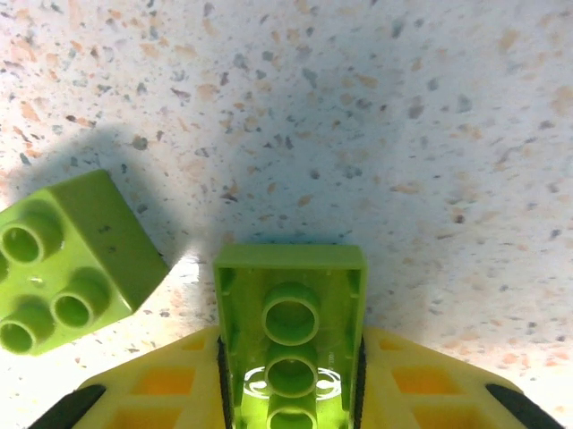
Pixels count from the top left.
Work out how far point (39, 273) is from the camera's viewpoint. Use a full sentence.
Judging by eye, point (39, 273) is 2.9 inches from the camera.
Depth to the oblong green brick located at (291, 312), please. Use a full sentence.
Along the camera's viewing axis, the oblong green brick located at (291, 312) is 3.1 inches out.
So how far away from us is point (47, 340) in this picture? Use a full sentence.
In camera coordinates, point (47, 340) has a depth of 3.1 inches.
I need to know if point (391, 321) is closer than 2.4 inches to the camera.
No
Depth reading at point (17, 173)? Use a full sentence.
In camera coordinates, point (17, 173) has a depth of 3.4 inches.
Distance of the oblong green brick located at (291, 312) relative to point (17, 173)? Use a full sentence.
Point (17, 173) and the oblong green brick located at (291, 312) sit about 3.0 inches from each other.
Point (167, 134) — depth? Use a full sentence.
Along the camera's viewing axis, point (167, 134) is 3.2 inches out.
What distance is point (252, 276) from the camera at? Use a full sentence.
Point (252, 276) appears at a camera distance of 3.1 inches.
